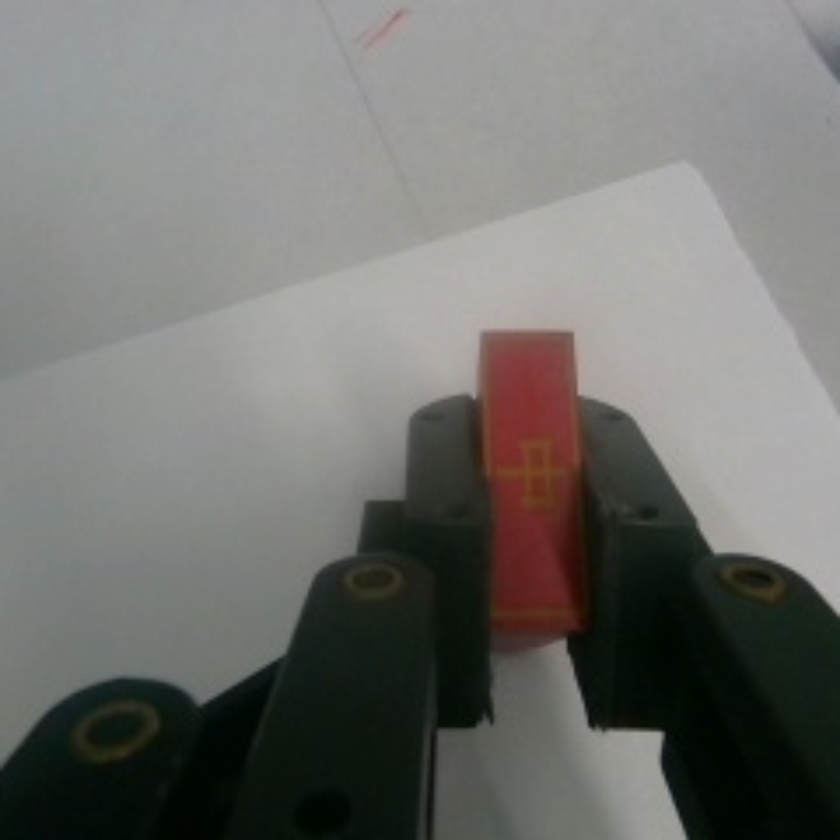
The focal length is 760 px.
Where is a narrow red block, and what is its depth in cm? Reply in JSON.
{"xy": [533, 481], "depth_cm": 8.8}
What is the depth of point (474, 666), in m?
0.078
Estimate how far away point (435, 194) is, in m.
0.143
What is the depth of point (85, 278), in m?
0.136
